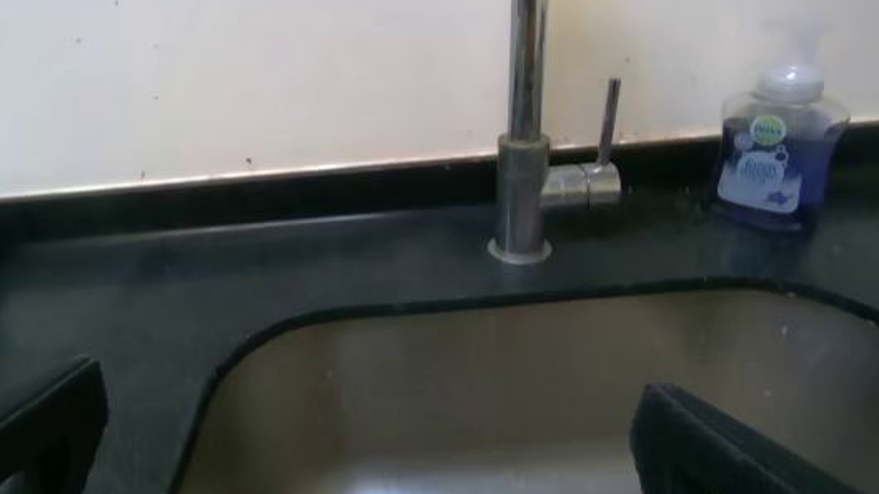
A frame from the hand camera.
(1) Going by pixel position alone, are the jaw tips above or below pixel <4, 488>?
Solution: Above
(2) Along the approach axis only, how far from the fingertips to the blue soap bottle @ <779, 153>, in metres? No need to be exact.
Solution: 0.32 metres
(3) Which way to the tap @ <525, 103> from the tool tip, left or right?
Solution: Right
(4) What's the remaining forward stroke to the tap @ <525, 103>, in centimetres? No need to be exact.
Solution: 30 centimetres
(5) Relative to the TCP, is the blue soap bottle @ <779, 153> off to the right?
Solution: Yes
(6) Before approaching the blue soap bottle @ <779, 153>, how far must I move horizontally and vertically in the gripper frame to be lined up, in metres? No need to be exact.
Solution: 0.31 metres right, then 0.08 metres down
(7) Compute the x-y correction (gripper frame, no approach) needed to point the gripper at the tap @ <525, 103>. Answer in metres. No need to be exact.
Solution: 0.10 metres right, then 0.04 metres down
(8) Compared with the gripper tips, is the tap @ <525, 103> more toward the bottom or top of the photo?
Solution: Top
